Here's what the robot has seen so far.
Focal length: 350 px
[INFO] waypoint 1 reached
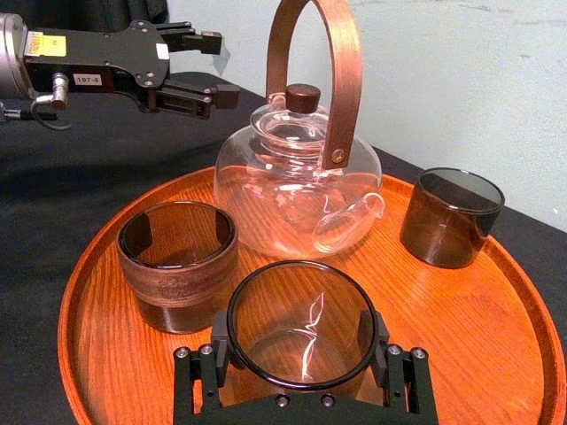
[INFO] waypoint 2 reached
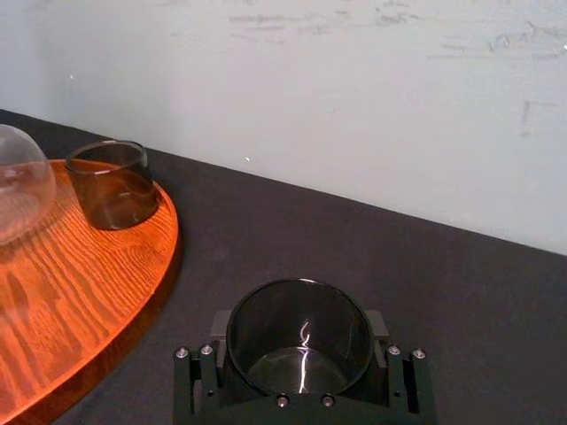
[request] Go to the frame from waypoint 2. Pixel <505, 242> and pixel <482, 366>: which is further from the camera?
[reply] My answer is pixel <505, 242>.
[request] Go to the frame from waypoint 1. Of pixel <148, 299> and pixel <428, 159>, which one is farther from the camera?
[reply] I think pixel <428, 159>.
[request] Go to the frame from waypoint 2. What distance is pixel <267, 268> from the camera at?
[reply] It's roughly 276mm from the lens.
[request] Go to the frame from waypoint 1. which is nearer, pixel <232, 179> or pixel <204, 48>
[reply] Pixel <232, 179> is nearer the lens.
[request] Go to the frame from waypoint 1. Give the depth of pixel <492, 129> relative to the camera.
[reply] Pixel <492, 129> sits about 371mm away.
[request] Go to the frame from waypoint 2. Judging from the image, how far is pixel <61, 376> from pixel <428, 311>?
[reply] roughly 233mm
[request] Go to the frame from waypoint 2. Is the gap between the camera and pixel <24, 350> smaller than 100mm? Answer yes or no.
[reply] no
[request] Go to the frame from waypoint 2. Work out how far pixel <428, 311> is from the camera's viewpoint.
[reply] That's 241mm.
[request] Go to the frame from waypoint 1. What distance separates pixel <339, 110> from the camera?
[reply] 213mm from the camera.
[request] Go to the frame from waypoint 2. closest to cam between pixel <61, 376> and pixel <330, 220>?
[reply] Going with pixel <61, 376>.
